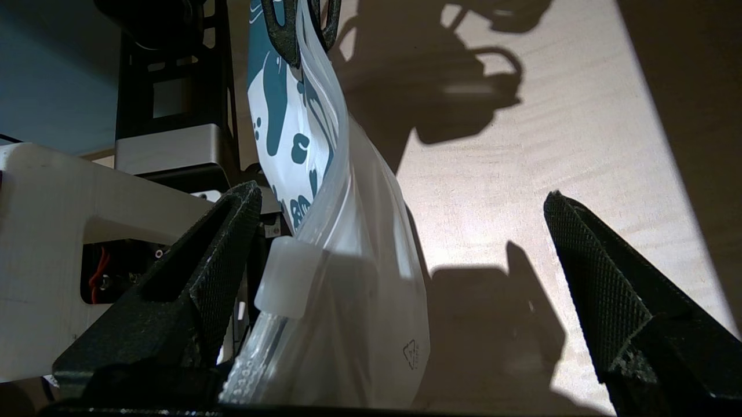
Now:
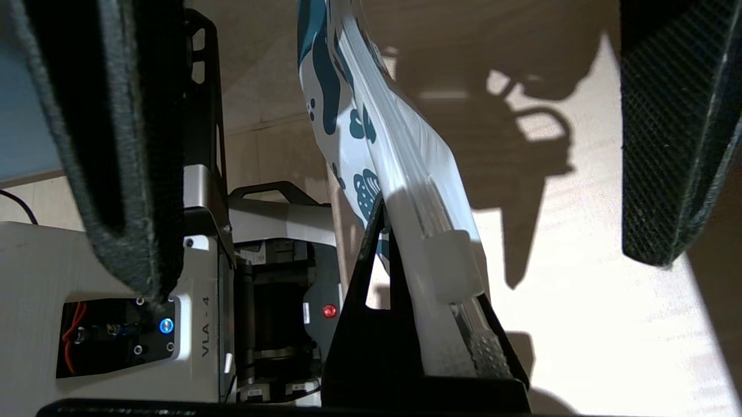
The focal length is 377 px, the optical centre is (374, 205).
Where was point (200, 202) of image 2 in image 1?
[213, 159]
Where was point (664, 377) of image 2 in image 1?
hidden
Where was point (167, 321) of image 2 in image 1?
hidden
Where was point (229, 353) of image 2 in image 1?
[242, 302]
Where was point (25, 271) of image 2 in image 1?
[50, 190]
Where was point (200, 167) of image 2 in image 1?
[212, 126]
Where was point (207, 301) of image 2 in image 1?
hidden
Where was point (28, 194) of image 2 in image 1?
hidden
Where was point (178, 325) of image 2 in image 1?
hidden
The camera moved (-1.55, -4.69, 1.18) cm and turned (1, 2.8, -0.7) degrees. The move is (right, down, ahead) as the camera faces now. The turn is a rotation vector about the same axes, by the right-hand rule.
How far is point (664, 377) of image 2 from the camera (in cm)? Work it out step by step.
Same point in image 1: hidden, so can't triangulate
Depth by eye: about 20.4 cm
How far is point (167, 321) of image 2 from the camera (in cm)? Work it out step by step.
Same point in image 1: hidden, so can't triangulate
Depth by eye: about 41.5 cm
